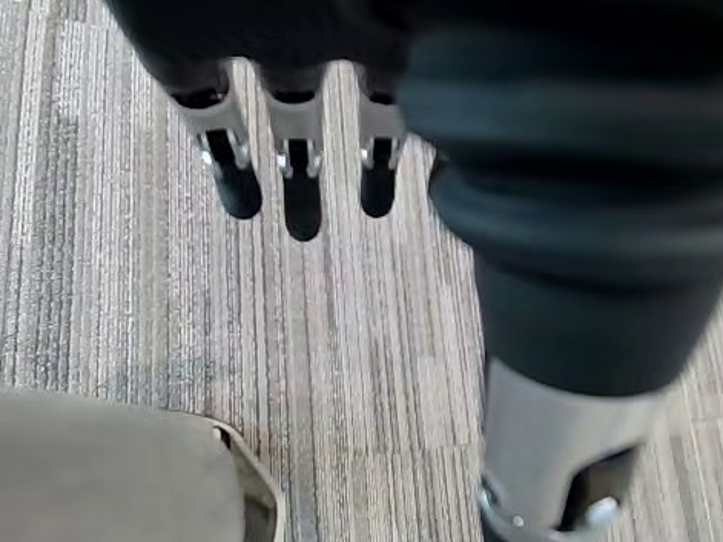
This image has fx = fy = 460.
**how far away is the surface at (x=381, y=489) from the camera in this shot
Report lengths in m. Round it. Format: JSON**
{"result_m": 0.48}

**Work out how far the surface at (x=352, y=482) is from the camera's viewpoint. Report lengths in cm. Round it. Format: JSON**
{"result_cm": 46}

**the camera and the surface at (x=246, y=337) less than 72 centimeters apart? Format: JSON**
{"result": true}

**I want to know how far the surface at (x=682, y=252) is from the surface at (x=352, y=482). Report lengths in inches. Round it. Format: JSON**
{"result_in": 19}

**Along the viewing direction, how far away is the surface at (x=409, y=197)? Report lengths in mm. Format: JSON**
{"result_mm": 609}

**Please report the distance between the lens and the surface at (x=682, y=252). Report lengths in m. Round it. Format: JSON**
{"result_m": 0.05}

